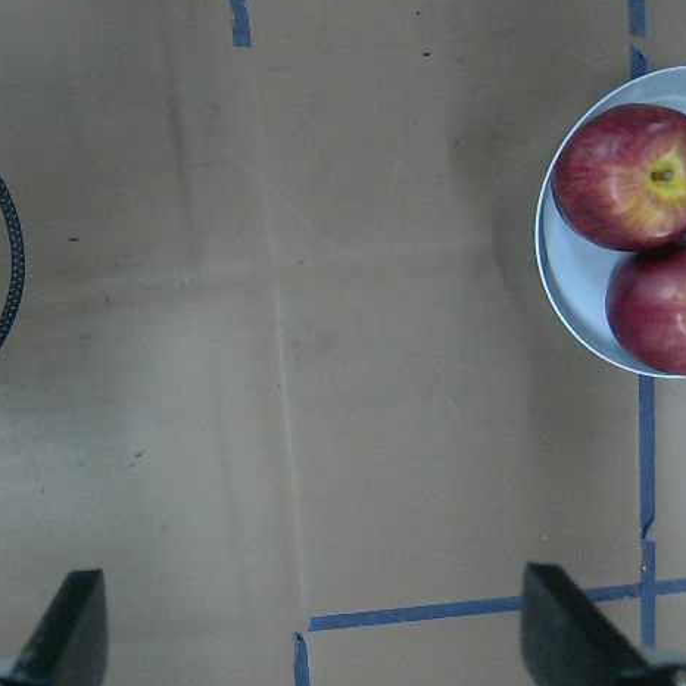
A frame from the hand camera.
Up/down (gripper camera) from the gripper's centerline to the apple at (x=636, y=168): up
fingers to the apple at (x=636, y=168) forward along the tool axis: 20.6 cm
the apple at (x=636, y=168) left or right of hand: right
